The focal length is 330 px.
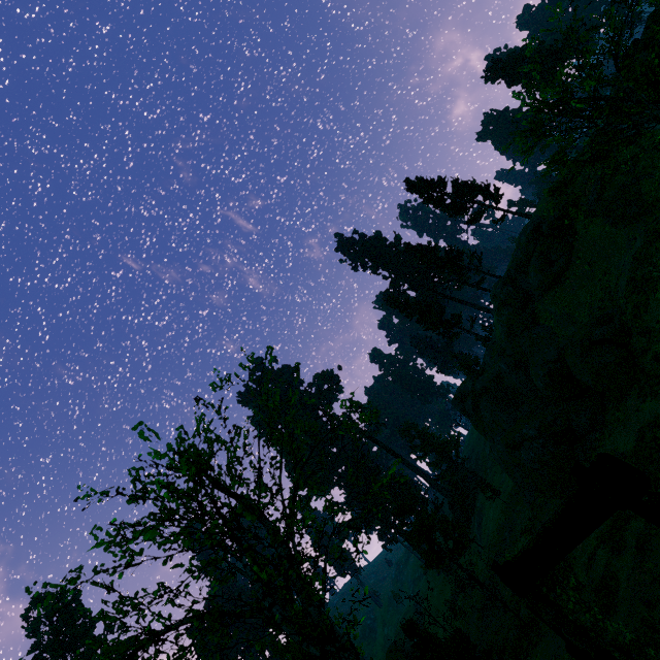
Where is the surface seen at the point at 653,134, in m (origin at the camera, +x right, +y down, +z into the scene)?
(23.25, -14.06, 23.73)

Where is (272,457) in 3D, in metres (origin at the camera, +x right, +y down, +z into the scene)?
(-2.61, 5.80, 15.02)

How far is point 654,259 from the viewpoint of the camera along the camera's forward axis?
1903cm

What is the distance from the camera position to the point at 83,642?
56875 mm

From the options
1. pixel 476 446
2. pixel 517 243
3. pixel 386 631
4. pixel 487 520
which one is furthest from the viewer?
pixel 386 631

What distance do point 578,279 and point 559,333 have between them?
5.29 meters

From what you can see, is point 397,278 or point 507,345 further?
point 397,278

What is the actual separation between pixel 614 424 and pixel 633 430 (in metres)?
3.11

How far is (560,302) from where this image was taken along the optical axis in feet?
97.6

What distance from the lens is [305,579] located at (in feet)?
36.2

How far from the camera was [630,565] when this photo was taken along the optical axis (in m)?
11.4

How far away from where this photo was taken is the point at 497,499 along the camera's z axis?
43.8 metres

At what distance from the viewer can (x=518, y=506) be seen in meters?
34.6

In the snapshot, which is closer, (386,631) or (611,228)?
(611,228)

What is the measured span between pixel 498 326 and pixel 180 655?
38964 mm

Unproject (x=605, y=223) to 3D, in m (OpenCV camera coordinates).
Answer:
(21.11, -8.17, 25.25)

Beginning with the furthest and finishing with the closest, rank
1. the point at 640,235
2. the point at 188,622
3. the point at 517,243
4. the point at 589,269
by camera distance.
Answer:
the point at 517,243 > the point at 589,269 > the point at 640,235 > the point at 188,622

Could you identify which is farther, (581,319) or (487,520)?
(487,520)

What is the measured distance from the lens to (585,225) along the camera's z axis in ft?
87.9

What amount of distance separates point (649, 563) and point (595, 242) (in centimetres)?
2452

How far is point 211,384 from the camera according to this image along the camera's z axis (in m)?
15.3

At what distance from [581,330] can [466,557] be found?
47388 mm

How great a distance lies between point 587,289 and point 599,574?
21127 mm
